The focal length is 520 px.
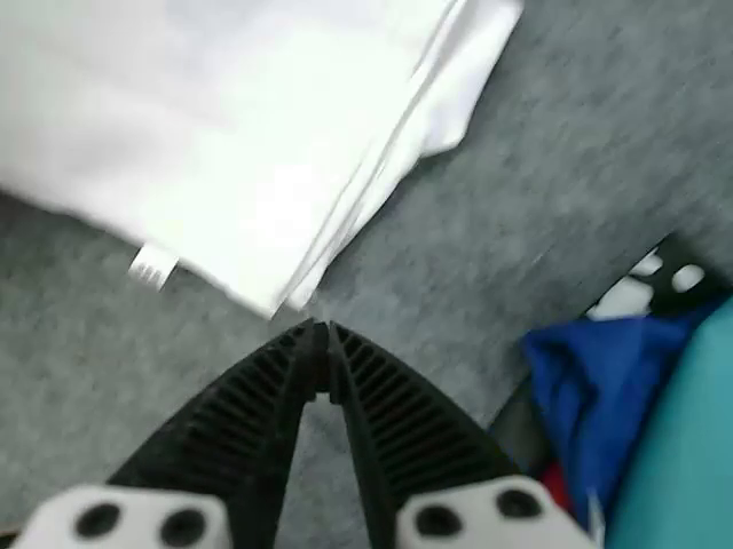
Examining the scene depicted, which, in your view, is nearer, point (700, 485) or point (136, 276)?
point (700, 485)

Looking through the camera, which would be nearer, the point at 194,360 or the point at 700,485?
the point at 700,485

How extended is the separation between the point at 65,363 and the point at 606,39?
255 millimetres

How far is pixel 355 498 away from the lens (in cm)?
25.2

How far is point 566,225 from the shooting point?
22.0 cm

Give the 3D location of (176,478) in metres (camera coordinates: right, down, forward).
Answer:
(-0.029, 0.033, 0.082)

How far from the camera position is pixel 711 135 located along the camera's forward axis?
0.21m

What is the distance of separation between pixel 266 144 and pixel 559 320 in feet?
0.48

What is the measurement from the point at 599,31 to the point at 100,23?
184mm

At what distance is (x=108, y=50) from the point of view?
0.19 m

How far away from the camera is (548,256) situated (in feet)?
0.73

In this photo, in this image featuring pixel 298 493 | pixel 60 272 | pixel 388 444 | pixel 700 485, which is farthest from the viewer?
pixel 298 493

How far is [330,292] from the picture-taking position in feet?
0.72

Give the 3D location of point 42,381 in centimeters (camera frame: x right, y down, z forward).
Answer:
(-13.5, 4.9, 22.2)

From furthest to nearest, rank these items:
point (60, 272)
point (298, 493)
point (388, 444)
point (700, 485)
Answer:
point (298, 493), point (60, 272), point (700, 485), point (388, 444)

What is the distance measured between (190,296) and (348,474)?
112 millimetres

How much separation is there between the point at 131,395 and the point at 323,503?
0.340 ft

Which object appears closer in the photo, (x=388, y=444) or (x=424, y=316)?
(x=388, y=444)

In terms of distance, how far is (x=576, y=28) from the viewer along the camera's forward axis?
0.650ft

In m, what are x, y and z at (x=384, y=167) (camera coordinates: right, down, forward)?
(0.010, -0.040, 0.206)

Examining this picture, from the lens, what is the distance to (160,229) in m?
0.21

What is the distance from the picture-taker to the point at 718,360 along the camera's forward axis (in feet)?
0.61

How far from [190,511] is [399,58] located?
169 millimetres
